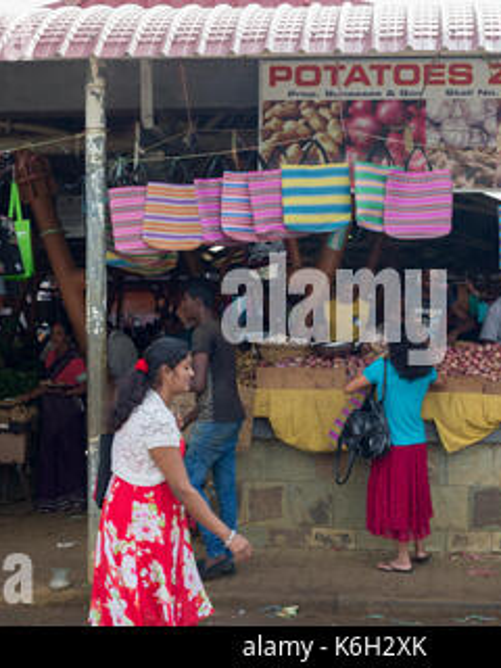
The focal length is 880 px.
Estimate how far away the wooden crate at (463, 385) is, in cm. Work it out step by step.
Endpoints: (438, 383), (483, 385)
True size ≈ 34.9 cm
Size in pixels = √((483 − 438)² + (385 − 383)²) = 45 px
Distance from the camera = focal length × true size / size in pixels = 880 × 34.9 / 45 = 682.5 cm
